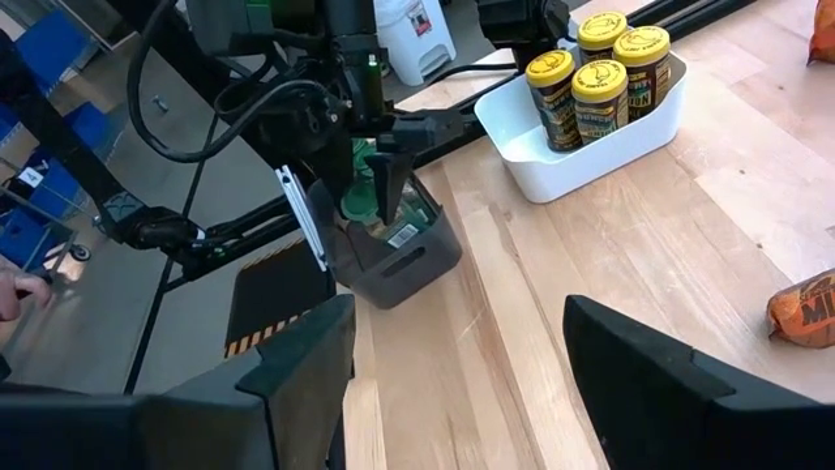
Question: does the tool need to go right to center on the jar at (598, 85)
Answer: Yep.

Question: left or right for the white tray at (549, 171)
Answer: Looks like right.

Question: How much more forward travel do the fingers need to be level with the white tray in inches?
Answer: 13.4 inches in the pointing direction.

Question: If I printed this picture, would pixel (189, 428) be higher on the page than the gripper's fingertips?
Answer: Nope.

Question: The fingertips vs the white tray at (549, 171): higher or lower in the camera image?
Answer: The fingertips are lower in the camera image.

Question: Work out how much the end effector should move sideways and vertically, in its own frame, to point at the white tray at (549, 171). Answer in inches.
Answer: Go 4.9 inches to the right and 1.4 inches down.

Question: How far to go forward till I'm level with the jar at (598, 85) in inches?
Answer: About 12.7 inches, forward only.

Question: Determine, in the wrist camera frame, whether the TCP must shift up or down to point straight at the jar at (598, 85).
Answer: Head up to aim at the jar at (598, 85).

